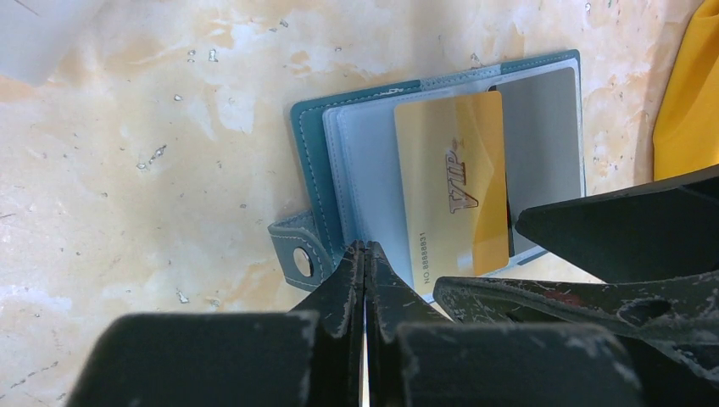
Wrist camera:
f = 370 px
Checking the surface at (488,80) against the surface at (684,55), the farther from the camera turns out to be the surface at (684,55).
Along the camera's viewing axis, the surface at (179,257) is 13.2 cm out.
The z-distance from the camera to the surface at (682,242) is 13.0 cm.
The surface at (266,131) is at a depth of 13.8 cm.
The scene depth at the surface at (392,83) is 15.5 cm.
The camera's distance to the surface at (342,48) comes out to 14.5 cm.
